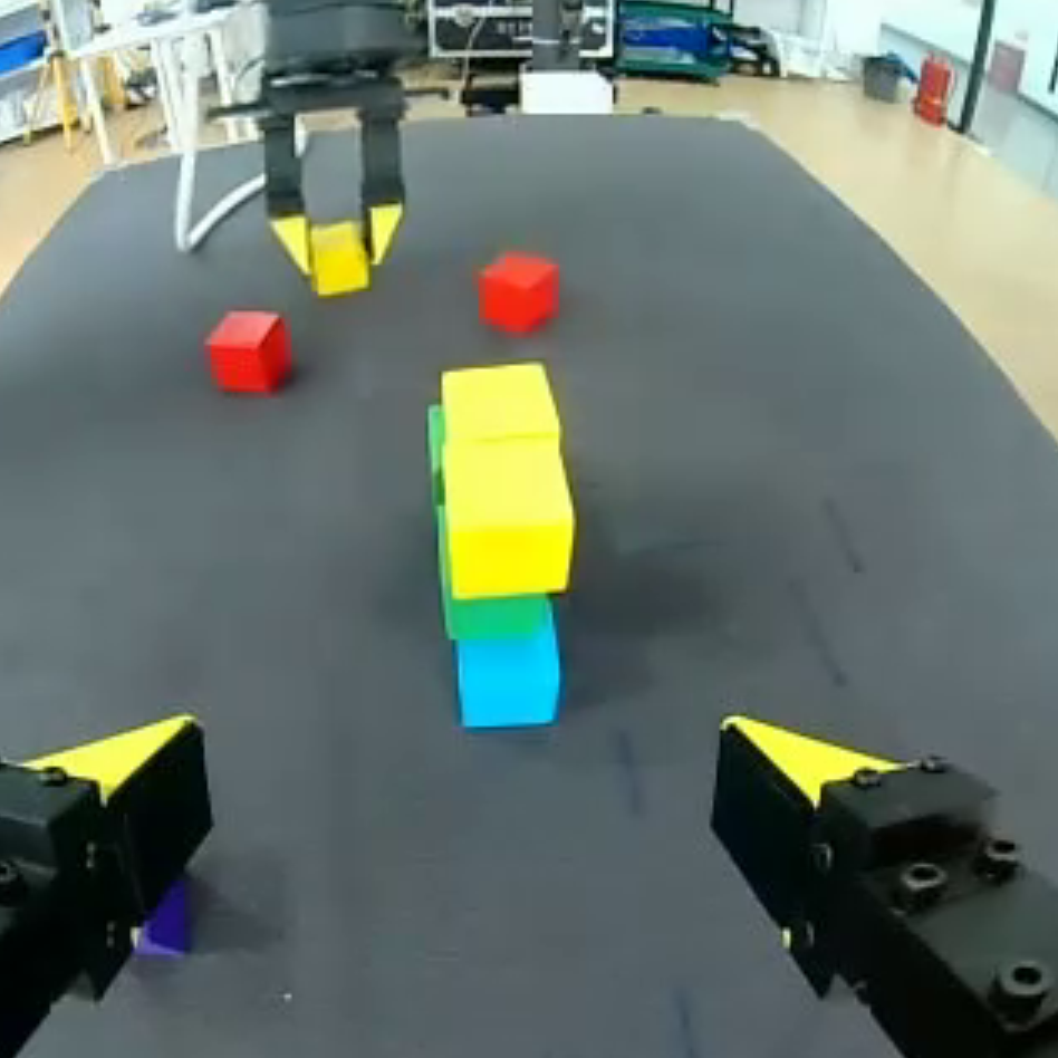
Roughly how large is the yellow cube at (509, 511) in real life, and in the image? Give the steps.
Physical size ≈ 3.9 cm
Opposite edges: (506, 440), (514, 594)
Size in the image = √((514 - 506)² + (594 - 440)²) = 154 px
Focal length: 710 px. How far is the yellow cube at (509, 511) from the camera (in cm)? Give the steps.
Depth = focal length × physical size / size in the image = 710 × 3.9 / 154 = 18.0 cm
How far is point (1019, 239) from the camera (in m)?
2.22
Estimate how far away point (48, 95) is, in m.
3.29
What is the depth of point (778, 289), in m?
0.40
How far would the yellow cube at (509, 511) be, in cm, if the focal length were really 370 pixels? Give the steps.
Depth = focal length × physical size / size in the image = 370 × 3.9 / 154 = 9.4 cm
